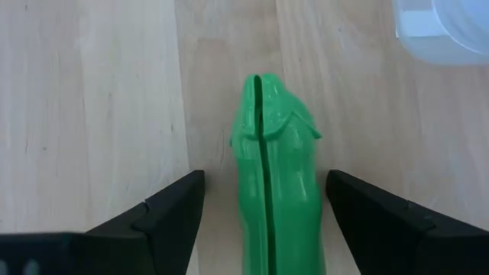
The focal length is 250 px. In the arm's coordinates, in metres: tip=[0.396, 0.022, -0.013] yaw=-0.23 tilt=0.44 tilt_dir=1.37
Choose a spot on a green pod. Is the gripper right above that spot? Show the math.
Green pod: at (273, 176)
Where the gripper would land: (269, 182)
Error right in the image: about 0.000 m
Error up in the image: about 0.005 m
Image right, in the arm's axes = (cos(yaw), sin(yaw)) = (cos(-0.23), sin(-0.23)) = (0.974, -0.228)
Image up, in the arm's axes = (-sin(yaw), cos(yaw)) = (0.228, 0.974)
Move = error right * image right + error up * image up = 0.000 * (0.974, -0.228) + 0.005 * (0.228, 0.974) = (0.001, 0.005) m
Goal = tip + move = (0.396, 0.022) + (0.001, 0.005) = (0.397, 0.027) m
Distance to move = sqrt(0.001^2 + 0.005^2) = 0.005 m
Lined up (within 0.02 m)? 0.005 < 0.02, so yes
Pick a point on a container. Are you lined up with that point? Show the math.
Container: at (448, 27)
Where the gripper would land: (269, 182)
Error right in the image: about 0.076 m
Error up in the image: about 0.065 m
Image right, in the arm's axes = (cos(yaw), sin(yaw)) = (cos(-0.23), sin(-0.23)) = (0.974, -0.228)
Image up, in the arm's axes = (-sin(yaw), cos(yaw)) = (0.228, 0.974)
Move = error right * image right + error up * image up = 0.076 * (0.974, -0.228) + 0.065 * (0.228, 0.974) = (0.089, 0.046) m
Goal = tip + move = (0.396, 0.022) + (0.089, 0.046) = (0.485, 0.068) m
Distance to move = sqrt(0.089^2 + 0.046^2) = 0.100 m
Lined up (within 0.02 m)? 0.100 >= 0.02, so no
